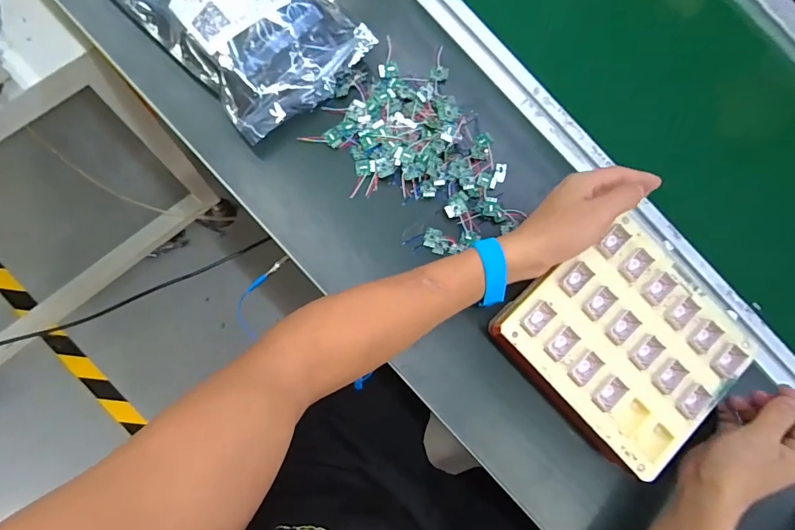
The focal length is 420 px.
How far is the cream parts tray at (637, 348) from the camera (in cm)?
39.7
